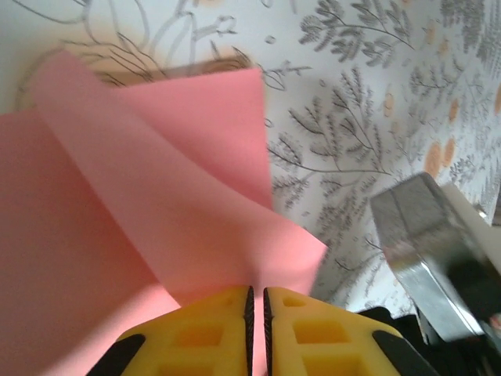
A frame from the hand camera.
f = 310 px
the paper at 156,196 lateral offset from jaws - 0.029 metres left
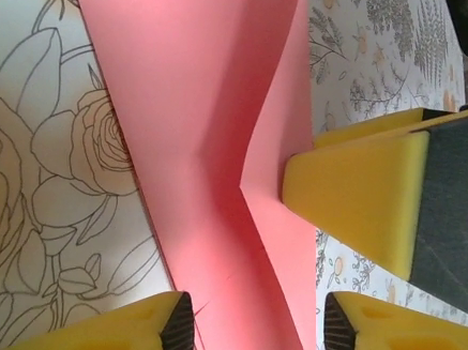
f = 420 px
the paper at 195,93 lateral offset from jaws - 0.017 metres left
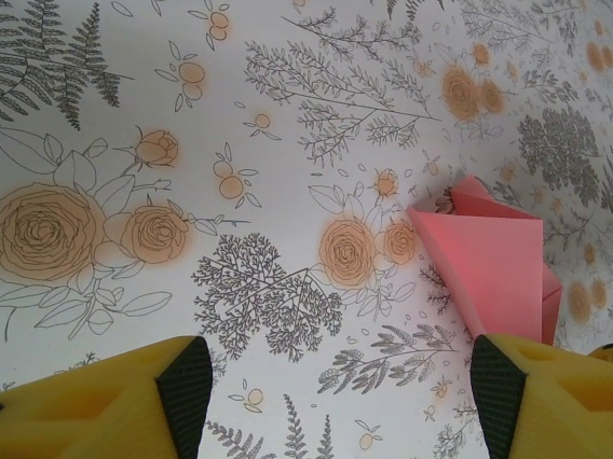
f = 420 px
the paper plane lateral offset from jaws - 0.090 metres right
